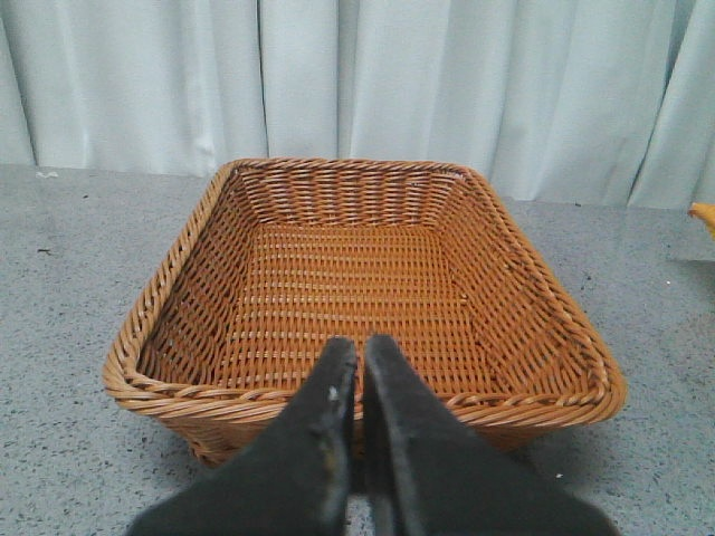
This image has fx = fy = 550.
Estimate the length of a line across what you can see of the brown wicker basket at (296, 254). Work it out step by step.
Physical span ≈ 24.4 cm
Opposite edges: (128, 317), (566, 294)
Span in pixels = sqrt((566 - 128)^2 + (317 - 294)^2) = 439 px
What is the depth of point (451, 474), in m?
0.062
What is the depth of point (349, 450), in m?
0.068
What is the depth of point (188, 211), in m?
0.565
